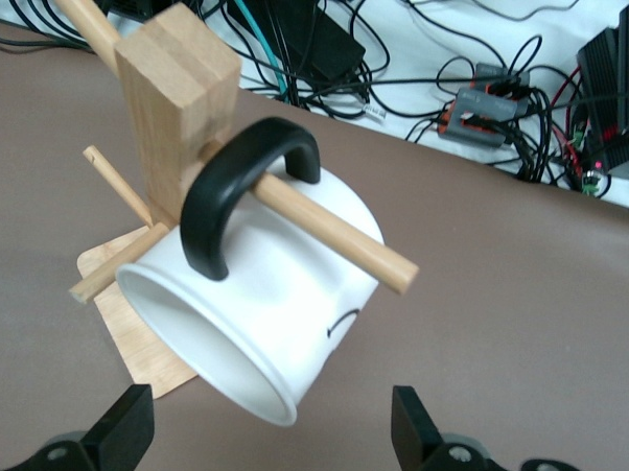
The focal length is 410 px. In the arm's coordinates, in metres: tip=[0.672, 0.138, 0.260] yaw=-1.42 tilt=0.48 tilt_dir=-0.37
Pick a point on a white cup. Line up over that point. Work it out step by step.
White cup: at (258, 331)
Where the gripper would land: (267, 407)
Offset right in the image ≈ -0.011 m
Offset up in the image ≈ 0.025 m
Image right, in the arm's axes = (cos(yaw), sin(yaw)) = (cos(-1.42), sin(-1.42)) = (0.150, -0.989)
Image up, in the arm's axes = (-sin(yaw), cos(yaw)) = (0.989, 0.150)
Move = offset right · image right + offset up · image up = -0.011 · (0.150, -0.989) + 0.025 · (0.989, 0.150) = (0.023, 0.015) m
Target = tip + move = (0.672, 0.138) + (0.023, 0.015) = (0.695, 0.153) m
Length of the move = √(0.023² + 0.015²) = 0.027 m
Already lined up (within 0.02 m)? 0.027 ≥ 0.02, so no
